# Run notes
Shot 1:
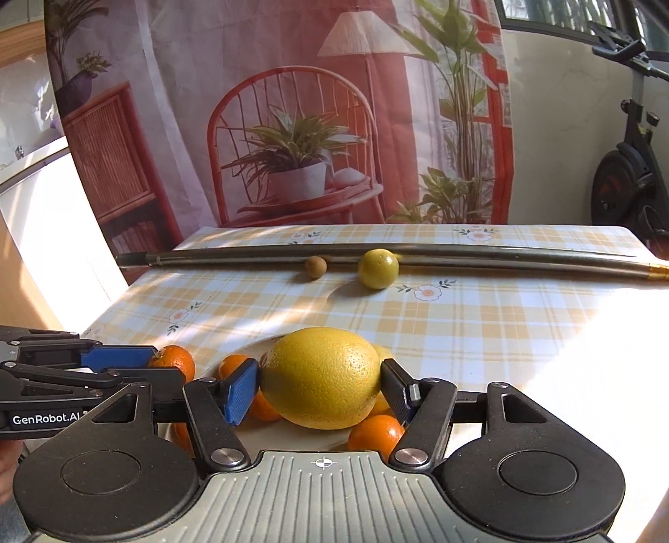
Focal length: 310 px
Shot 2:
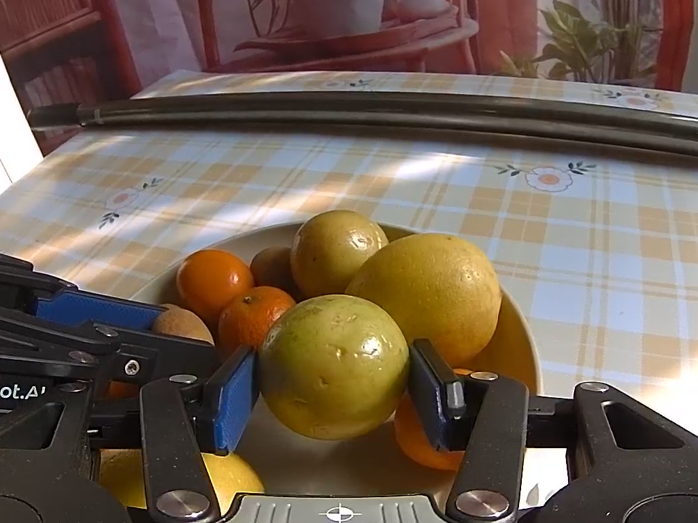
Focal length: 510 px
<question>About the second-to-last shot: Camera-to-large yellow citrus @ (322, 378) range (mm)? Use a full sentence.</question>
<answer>From where the picture was taken, the large yellow citrus @ (322, 378) is about 123 mm away.</answer>
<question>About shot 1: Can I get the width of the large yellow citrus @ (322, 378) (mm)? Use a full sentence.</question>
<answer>Side to side, the width of the large yellow citrus @ (322, 378) is about 52 mm.</answer>
